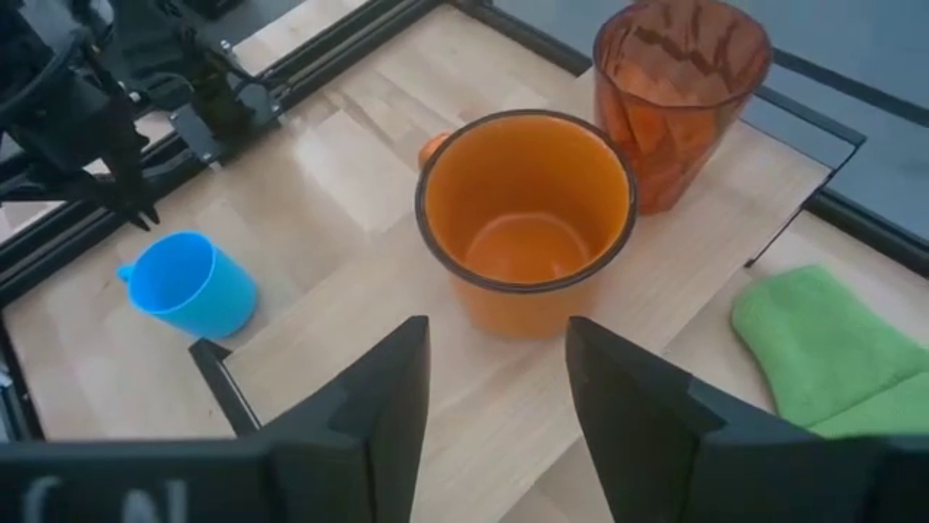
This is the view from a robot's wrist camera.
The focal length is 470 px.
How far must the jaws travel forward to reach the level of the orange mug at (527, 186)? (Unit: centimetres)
Roughly 20.7 cm.
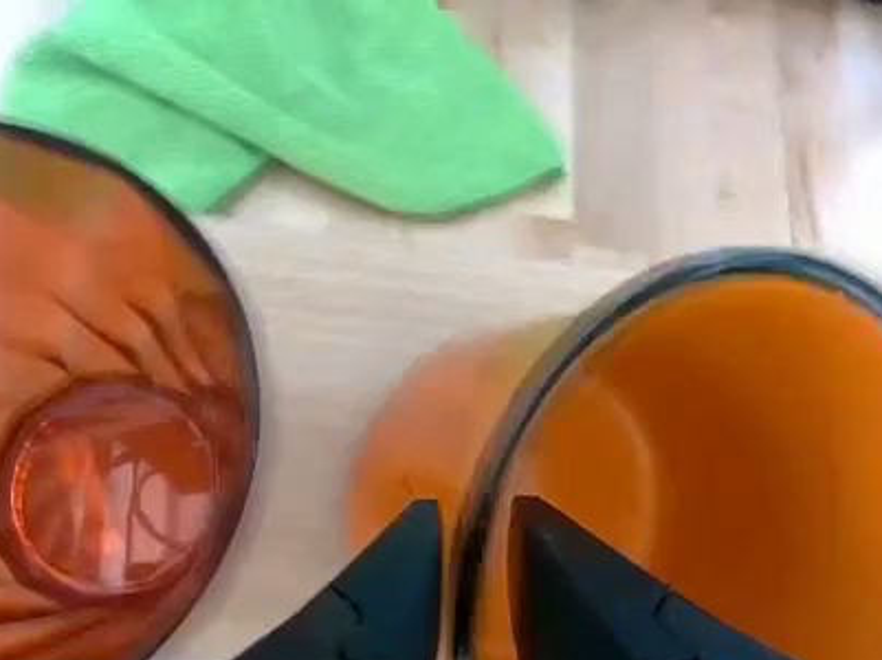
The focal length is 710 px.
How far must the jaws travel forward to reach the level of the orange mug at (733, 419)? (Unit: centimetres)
Roughly 5.3 cm.
